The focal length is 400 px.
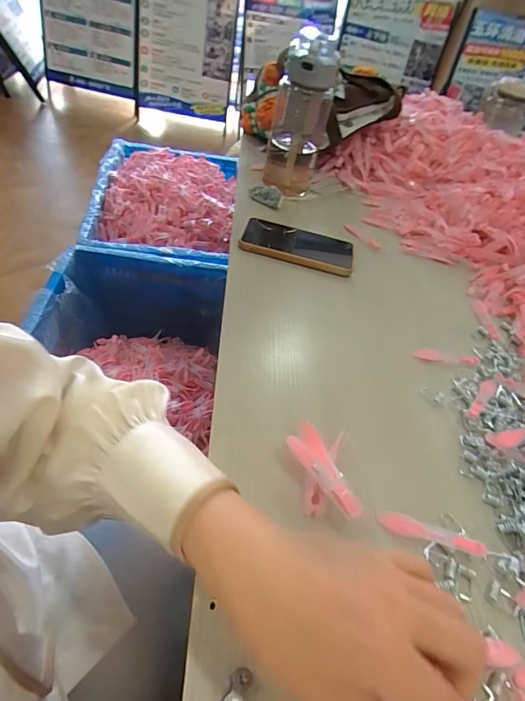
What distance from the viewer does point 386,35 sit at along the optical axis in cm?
214.8

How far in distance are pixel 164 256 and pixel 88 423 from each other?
2.673 feet

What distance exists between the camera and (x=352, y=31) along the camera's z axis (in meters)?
2.28

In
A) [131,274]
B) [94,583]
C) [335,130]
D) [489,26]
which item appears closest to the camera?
[94,583]

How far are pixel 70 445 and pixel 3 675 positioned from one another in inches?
5.38

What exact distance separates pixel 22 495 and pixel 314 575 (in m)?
0.21

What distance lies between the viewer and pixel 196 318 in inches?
44.17

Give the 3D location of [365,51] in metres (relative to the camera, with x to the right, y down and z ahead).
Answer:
(0.581, -1.689, 2.247)

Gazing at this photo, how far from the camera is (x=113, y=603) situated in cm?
39.5

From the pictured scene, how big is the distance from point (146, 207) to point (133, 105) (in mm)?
1609

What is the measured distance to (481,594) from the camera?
0.29 metres

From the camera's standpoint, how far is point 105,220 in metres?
1.12

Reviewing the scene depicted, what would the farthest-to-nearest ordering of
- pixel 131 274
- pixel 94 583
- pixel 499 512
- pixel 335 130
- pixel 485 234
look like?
pixel 131 274 → pixel 335 130 → pixel 485 234 → pixel 94 583 → pixel 499 512

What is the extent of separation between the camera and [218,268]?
1030 mm

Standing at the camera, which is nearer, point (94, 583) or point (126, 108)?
point (94, 583)

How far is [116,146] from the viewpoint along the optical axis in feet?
4.39

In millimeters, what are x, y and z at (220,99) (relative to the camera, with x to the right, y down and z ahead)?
(-240, -1424, 2249)

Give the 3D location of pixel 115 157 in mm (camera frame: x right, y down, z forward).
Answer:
(-489, -641, 1314)

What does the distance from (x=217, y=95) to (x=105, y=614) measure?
2.55 m

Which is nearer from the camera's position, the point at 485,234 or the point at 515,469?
the point at 515,469

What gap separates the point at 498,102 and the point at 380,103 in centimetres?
54.5

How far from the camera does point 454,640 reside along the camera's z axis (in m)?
0.19

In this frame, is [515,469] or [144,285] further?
[144,285]
